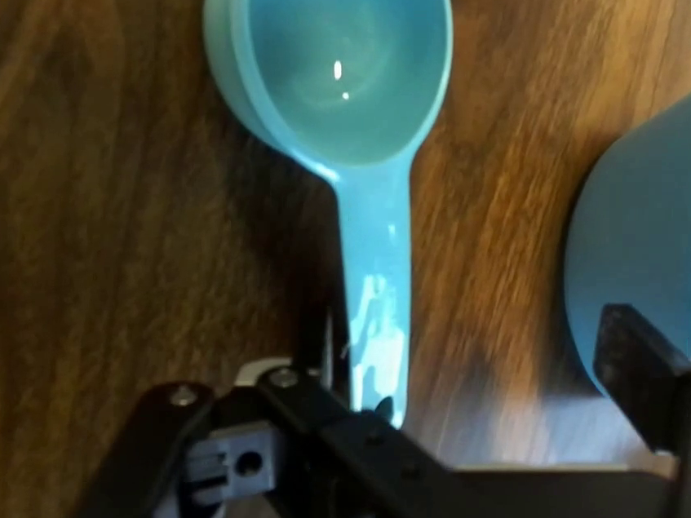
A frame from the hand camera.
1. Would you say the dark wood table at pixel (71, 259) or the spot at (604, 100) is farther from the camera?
The spot at (604, 100).
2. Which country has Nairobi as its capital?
Kenya
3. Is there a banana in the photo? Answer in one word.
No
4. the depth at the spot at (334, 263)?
Roughly 17.1 cm.
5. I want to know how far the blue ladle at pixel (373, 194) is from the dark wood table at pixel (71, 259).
Roughly 6.9 cm.
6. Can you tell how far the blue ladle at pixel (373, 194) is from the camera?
Roughly 14.3 cm.
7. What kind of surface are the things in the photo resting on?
A brown wooden surface
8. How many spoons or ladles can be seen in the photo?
Just one
